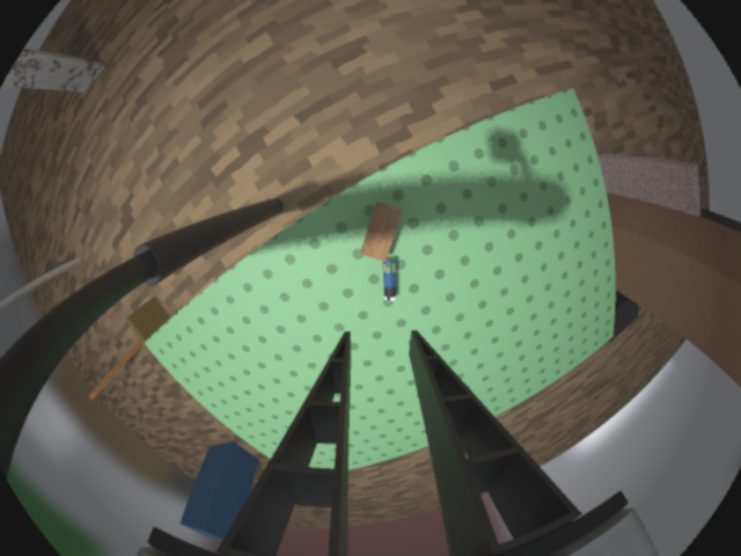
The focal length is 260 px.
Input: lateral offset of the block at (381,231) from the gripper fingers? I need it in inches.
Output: 0.8in right
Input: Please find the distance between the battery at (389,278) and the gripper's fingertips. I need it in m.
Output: 0.282m
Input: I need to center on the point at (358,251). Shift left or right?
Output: left
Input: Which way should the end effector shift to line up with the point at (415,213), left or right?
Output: right
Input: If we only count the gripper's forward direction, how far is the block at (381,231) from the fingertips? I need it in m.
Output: 0.257m
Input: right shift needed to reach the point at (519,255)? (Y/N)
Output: Y
